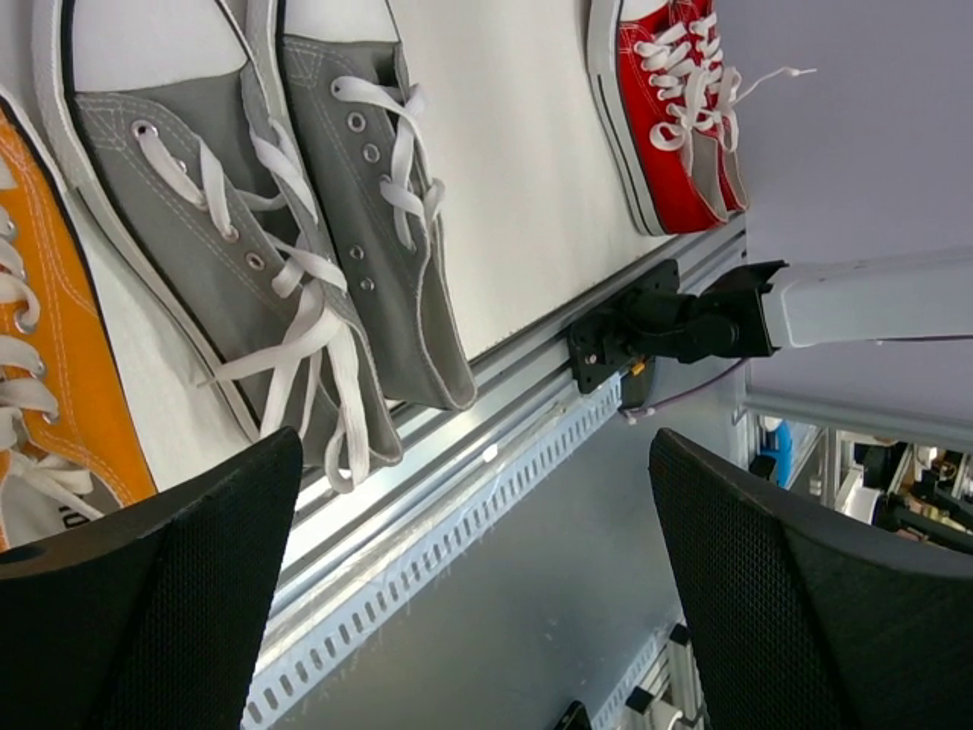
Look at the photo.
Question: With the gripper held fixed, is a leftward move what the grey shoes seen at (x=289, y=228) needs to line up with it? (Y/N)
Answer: N

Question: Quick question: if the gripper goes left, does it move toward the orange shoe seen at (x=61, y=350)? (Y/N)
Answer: Y

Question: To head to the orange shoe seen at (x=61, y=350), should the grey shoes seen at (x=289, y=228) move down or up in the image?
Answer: down

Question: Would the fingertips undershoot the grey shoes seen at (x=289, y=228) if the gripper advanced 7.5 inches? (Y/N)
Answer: N

